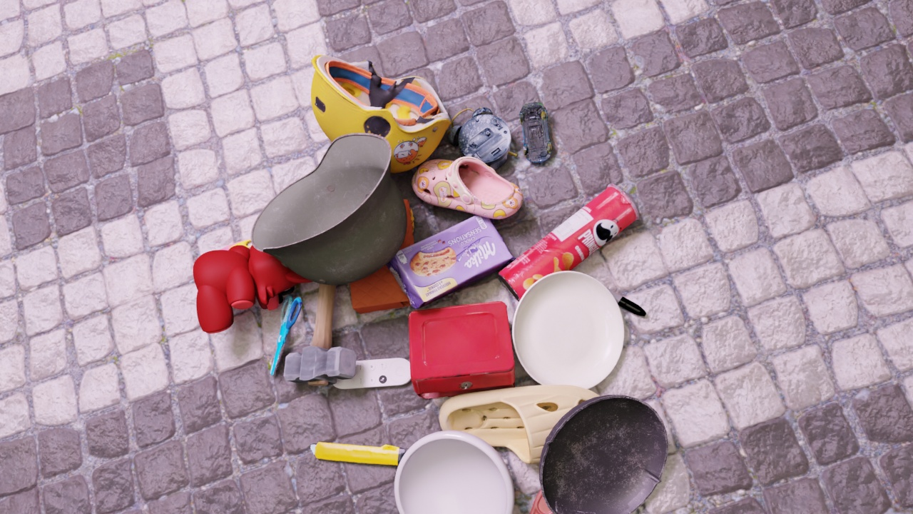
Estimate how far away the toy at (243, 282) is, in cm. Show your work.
Edges: (199, 325), (308, 280)
Real size across the view ≈ 19.1 cm
Size in pixels = √((308 - 199)² + (325 - 280)²) = 118 px
Focal length ≈ 650 px
Distance = focal length × real size / size in pixels = 650 × 19.1 / 118 = 105.2 cm
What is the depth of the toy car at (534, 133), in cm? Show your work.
Edges: (531, 102), (541, 163)
Real size across the view ≈ 10.5 cm
Size in pixels = √((541 - 531)² + (163 - 102)²) = 62 px
Distance = focal length × real size / size in pixels = 650 × 10.5 / 62 = 110.1 cm
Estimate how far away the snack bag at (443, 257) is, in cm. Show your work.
Edges: (400, 284), (500, 236)
Real size across the view ≈ 17.6 cm
Size in pixels = √((500 - 400)² + (284 - 236)²) = 111 px
Distance = focal length × real size / size in pixels = 650 × 17.6 / 111 = 103.1 cm
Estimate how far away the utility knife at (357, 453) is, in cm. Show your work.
Edges: (311, 450), (402, 455)
Real size across the view ≈ 14.3 cm
Size in pixels = √((402 - 311)² + (455 - 450)²) = 91 px
Distance = focal length × real size / size in pixels = 650 × 14.3 / 91 = 102.1 cm
